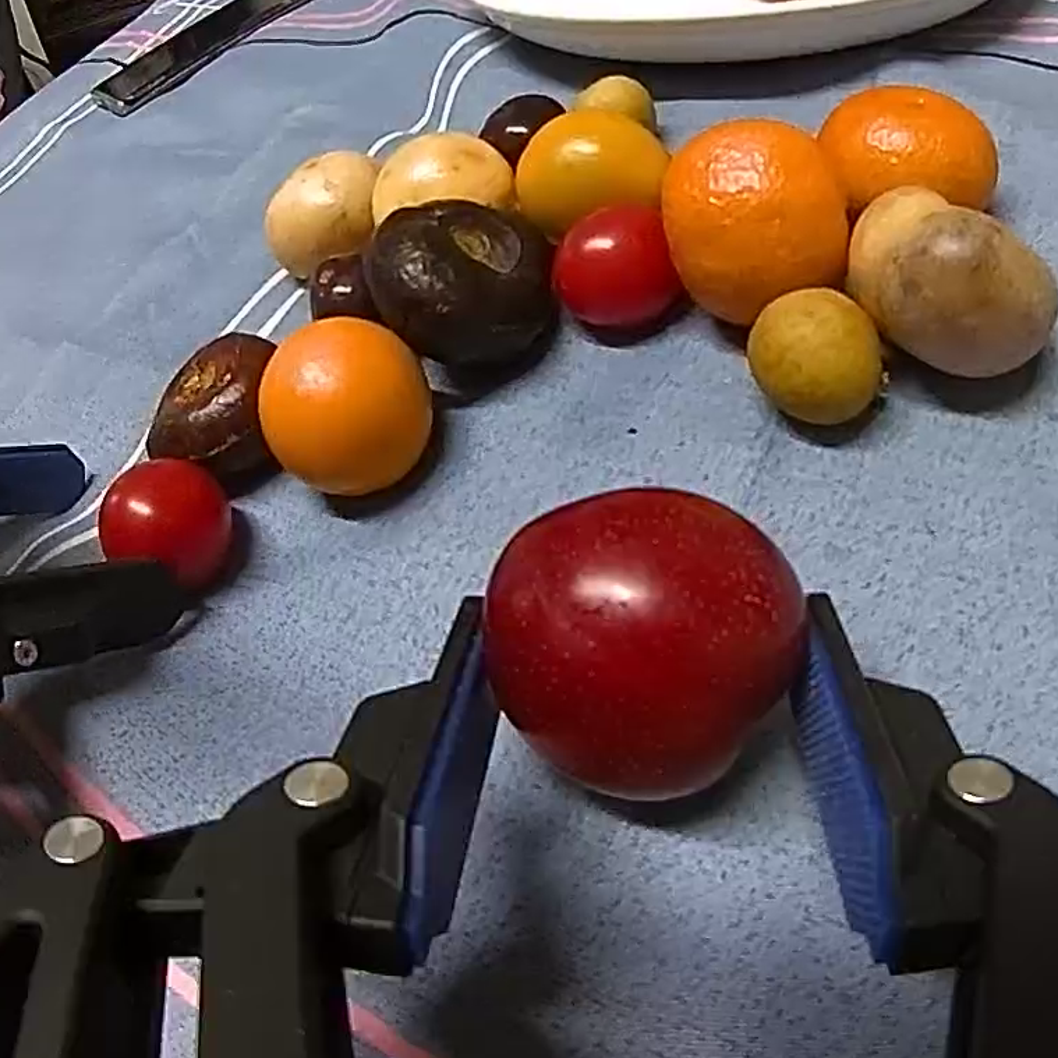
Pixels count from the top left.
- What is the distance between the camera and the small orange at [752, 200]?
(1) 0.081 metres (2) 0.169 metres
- (2) 0.169 metres
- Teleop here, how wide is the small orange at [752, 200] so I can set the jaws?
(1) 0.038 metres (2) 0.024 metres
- (1) 0.038 metres
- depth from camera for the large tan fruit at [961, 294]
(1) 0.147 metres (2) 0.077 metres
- (1) 0.147 metres
